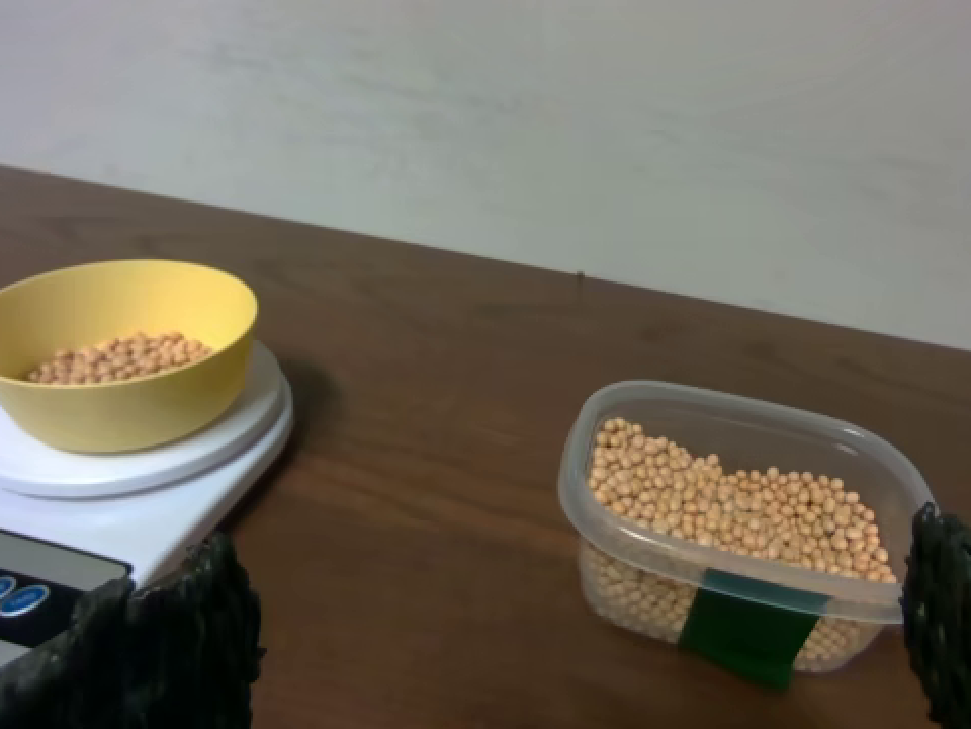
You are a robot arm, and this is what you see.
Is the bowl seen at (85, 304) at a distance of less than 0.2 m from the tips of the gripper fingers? No.
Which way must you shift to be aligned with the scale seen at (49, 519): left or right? left
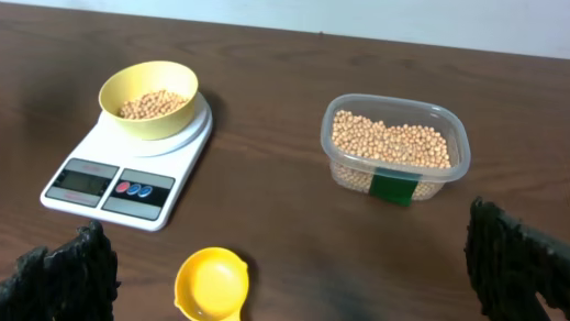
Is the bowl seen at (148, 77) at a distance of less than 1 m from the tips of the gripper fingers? Yes.
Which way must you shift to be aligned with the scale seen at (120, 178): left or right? left
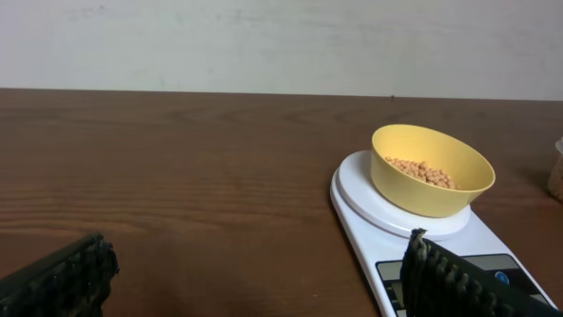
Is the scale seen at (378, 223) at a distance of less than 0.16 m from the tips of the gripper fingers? No.
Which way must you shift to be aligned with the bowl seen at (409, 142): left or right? right
